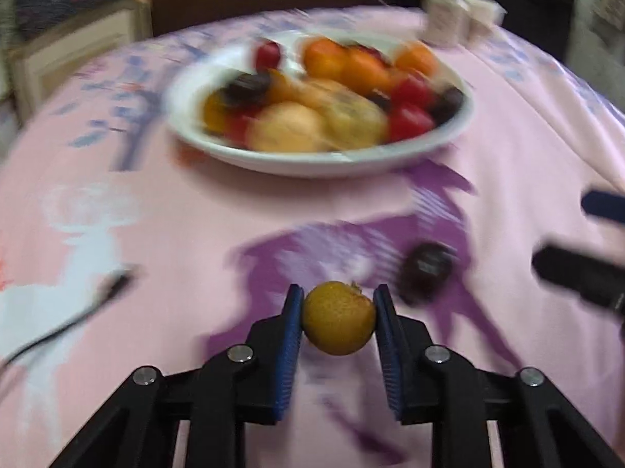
Q1. Seen from the wrist camera, is moving the white oval plate at x=450, y=131 toward the small yellow-orange fruit at x=339, y=317 a move to the right or to the left?
A1. left

Q2. To reach where the small yellow-orange fruit at x=339, y=317 sits, must the white oval plate at x=450, y=131 move closer to the camera or farther from the camera?
A2. closer

Q3. Can you confirm whether the dark purple plum is narrower than 0.01 m? True or false?
A3. False.

Q4. From the small yellow-orange fruit at x=339, y=317 to the dark purple plum at x=427, y=263: what is the 3D move in camera-relative left/right, up/down and forward/back? I need it in metres. Roughly is fine.
A4. right 0.04, up 0.01 and forward 0.03

Q5. On the screen, which way vertically is the white oval plate at x=450, y=131 from the small yellow-orange fruit at x=339, y=317? Up or down?
A5. up

